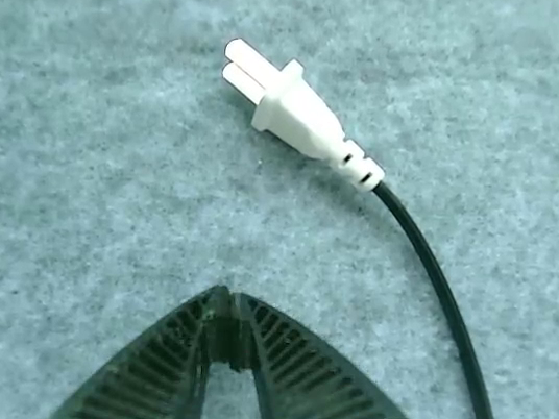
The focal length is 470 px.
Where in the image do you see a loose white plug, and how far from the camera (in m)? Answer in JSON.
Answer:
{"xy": [295, 113], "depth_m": 0.120}

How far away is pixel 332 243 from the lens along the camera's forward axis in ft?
0.44

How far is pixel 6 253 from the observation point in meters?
0.13

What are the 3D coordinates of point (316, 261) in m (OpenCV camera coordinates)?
(0.010, 0.015, 0.133)

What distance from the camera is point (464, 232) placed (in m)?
0.14

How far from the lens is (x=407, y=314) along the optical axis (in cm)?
13.4

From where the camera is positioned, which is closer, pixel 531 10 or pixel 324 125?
pixel 324 125

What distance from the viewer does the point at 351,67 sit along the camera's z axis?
144mm

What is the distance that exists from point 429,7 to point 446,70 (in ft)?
0.07

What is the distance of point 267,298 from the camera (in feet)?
0.43

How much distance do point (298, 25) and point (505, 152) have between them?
74mm

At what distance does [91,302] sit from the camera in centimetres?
12.6

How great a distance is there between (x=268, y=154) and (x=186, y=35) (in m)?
0.04

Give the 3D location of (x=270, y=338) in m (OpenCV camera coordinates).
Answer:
(-0.002, 0.028, 0.101)

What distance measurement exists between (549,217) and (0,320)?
0.515 feet

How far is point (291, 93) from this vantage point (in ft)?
0.39

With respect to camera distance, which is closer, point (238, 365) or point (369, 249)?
point (238, 365)

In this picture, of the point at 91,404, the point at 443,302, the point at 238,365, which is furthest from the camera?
the point at 443,302
